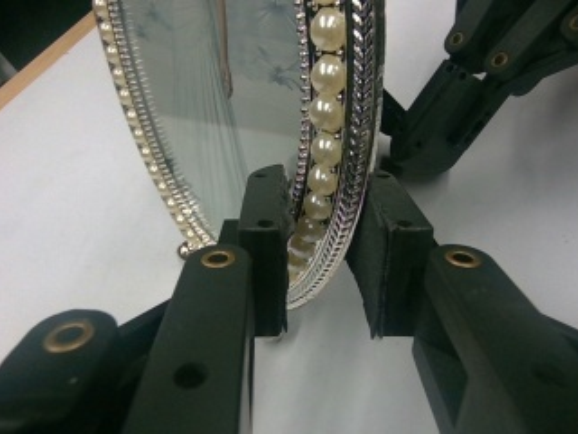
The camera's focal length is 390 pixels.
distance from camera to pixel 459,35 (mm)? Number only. 145
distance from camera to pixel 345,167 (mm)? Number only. 93
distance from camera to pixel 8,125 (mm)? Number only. 332
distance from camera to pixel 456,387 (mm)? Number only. 69
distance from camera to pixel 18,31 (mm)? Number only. 1467
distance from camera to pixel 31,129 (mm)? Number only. 316
